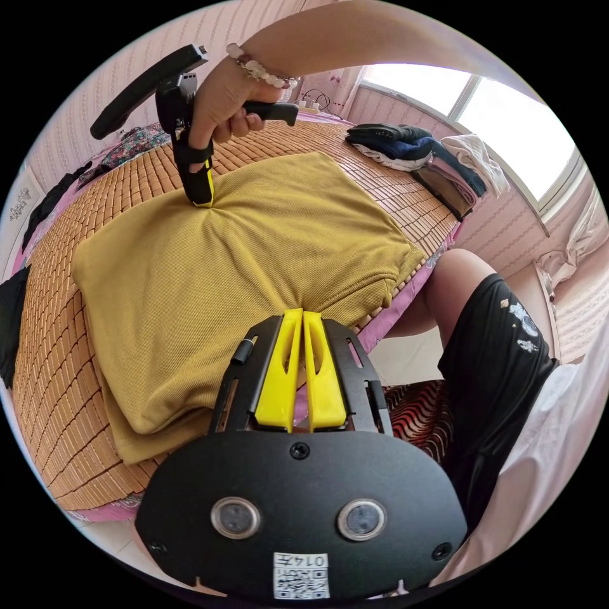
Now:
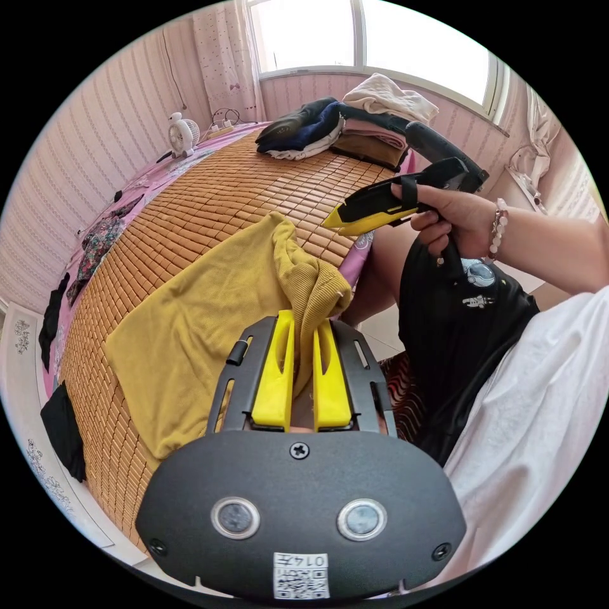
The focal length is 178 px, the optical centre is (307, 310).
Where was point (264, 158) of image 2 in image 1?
[350, 148]
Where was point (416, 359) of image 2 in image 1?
[456, 387]
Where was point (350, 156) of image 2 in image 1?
[427, 188]
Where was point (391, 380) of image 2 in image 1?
[408, 405]
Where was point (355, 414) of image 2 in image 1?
on the gripper
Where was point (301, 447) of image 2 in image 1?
on the gripper
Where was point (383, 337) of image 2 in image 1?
[376, 365]
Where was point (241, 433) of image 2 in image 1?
on the gripper
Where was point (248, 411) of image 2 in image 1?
on the gripper
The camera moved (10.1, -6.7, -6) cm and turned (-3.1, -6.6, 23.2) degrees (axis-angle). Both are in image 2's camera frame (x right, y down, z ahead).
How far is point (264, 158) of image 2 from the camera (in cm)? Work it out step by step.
In image 1: (350, 148)
Lens distortion: too large to triangulate
Estimated depth ≈ 43.7 cm
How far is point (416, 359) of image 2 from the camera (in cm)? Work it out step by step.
In image 1: (456, 387)
Lens distortion: too large to triangulate
Estimated depth ≈ 22.0 cm
